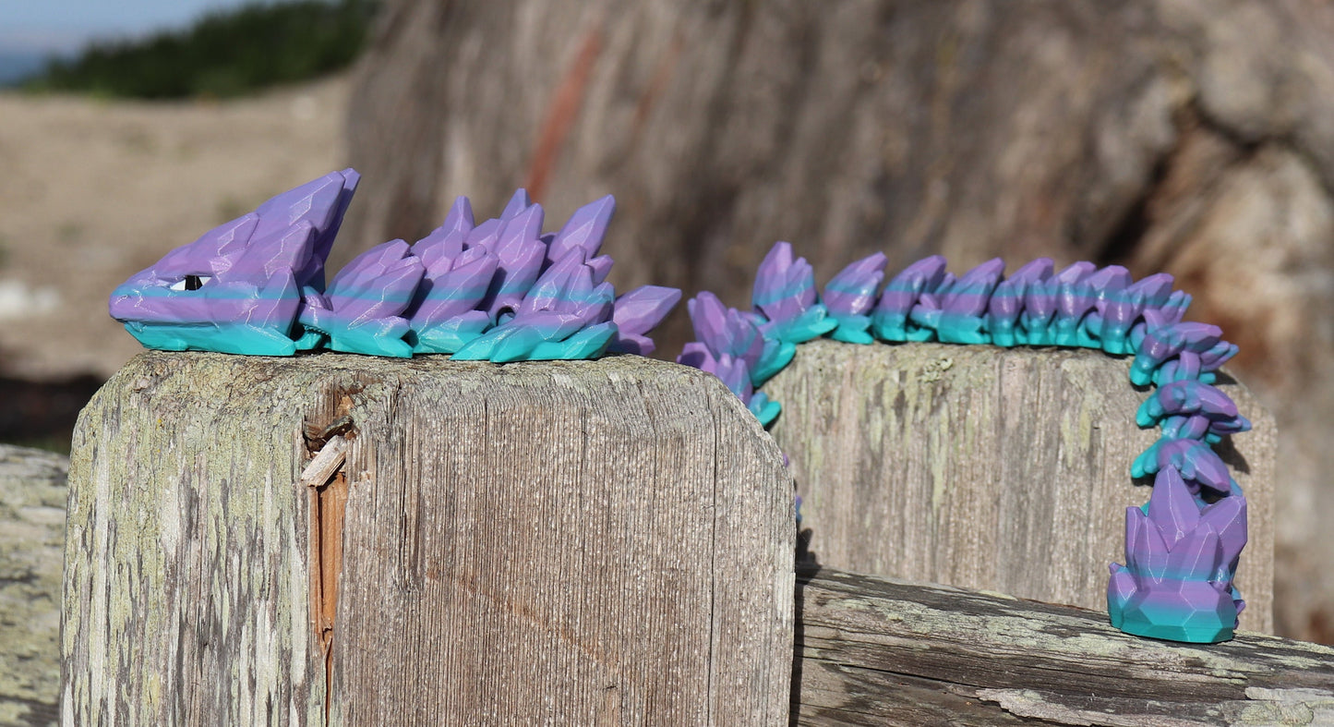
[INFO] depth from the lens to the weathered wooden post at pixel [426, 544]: 40.3 cm
